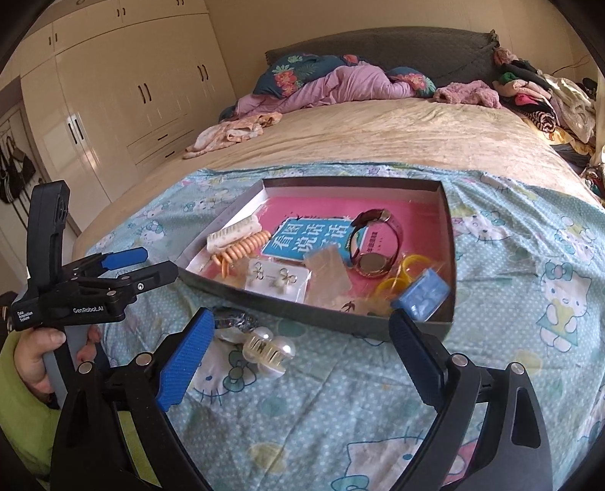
**What's the distance to point (197,324) from the camera position (cm)?**
Looks like 9.3 cm.

**What's the distance to point (394,159) from the camera position (cm)?**
Looks like 44.2 cm.

**What's the distance to point (495,181) from the camera position (cm)?**
Looks like 29.4 cm.

**What's the distance to point (386,75) from the camera position (cm)?**
Looks like 113.0 cm.

**What's the distance to point (228,60) from the camera position (cm)?**
Looks like 212.4 cm.

**What's the distance to point (279,229) from the camera position (cm)?**
Looks like 33.2 cm.

**What depth does the camera see point (479,132) at (cm)?**
It's roughly 52.4 cm from the lens.

**how far is point (279,229) from point (197,324) in real life
Give it in cm.**
Roughly 24.6 cm.

